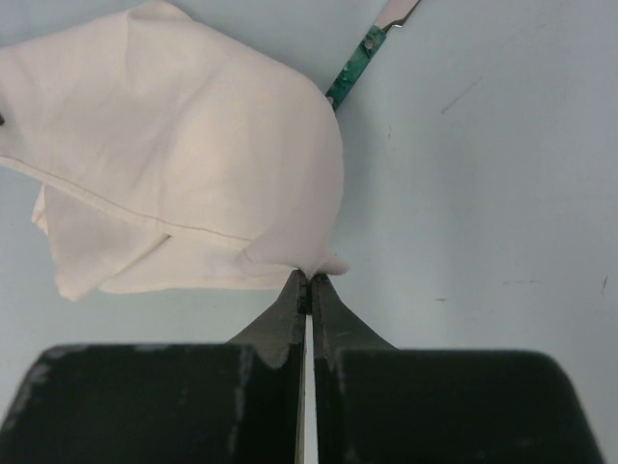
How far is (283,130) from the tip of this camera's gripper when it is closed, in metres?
0.138

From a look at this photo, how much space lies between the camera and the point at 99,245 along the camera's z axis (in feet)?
1.048

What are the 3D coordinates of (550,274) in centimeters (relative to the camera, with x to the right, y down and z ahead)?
(15.8, 2.6, 24.9)

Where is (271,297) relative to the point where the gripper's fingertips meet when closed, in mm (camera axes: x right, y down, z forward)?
(-33, 35, 162)

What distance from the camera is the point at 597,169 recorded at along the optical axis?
9.15 inches

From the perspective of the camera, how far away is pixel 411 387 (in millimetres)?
32

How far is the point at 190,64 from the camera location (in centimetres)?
28.1

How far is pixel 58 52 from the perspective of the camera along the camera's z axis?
333 mm

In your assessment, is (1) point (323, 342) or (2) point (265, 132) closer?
(1) point (323, 342)

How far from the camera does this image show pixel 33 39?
0.339 m

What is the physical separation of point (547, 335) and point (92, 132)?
39.6 cm

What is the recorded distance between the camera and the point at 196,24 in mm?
280

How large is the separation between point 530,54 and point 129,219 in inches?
12.34

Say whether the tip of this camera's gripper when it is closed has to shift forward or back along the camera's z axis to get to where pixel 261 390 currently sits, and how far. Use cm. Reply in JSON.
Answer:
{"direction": "back", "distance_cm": 10.6}

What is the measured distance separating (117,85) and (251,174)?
0.153m

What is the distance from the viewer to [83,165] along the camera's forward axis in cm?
33.6

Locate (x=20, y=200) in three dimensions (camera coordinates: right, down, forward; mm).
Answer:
(-292, -34, 372)

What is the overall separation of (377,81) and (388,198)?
82 mm

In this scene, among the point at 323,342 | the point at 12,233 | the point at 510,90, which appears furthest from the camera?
the point at 12,233

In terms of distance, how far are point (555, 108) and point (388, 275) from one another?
153 mm

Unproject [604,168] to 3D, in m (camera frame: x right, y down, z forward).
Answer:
(0.181, -0.041, 0.231)

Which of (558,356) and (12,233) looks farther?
(12,233)

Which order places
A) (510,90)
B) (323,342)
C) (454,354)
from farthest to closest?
(510,90) → (323,342) → (454,354)

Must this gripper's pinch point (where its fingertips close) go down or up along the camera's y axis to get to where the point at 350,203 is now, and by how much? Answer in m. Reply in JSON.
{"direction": "up", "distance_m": 0.040}

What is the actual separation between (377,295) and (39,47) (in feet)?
1.212

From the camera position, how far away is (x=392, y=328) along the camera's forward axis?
28.5cm
